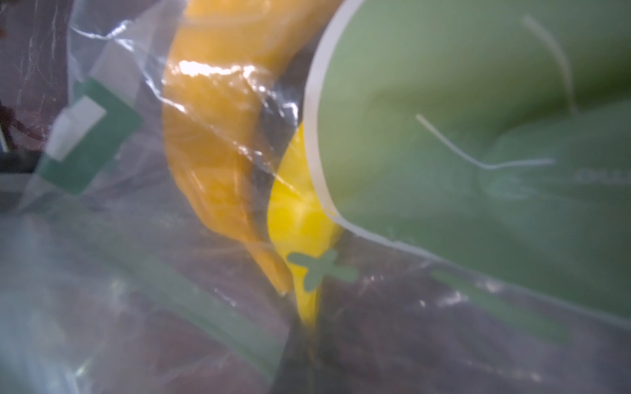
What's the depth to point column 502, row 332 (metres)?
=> 0.079
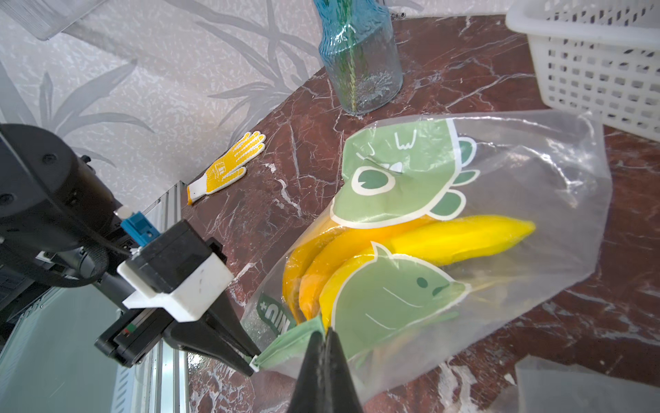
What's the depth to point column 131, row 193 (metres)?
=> 0.631
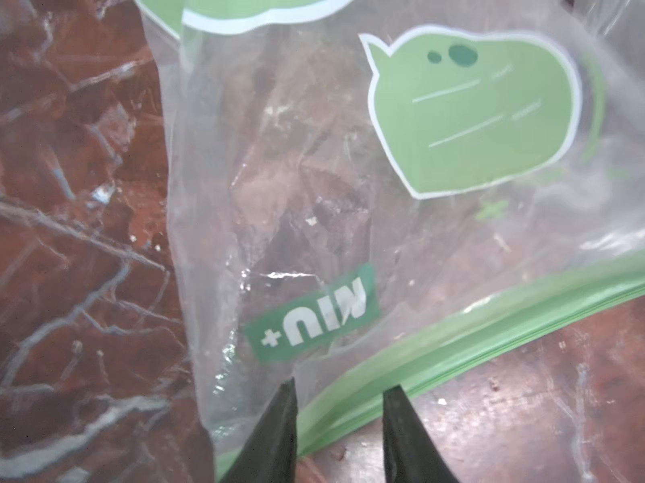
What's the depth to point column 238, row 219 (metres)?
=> 0.156
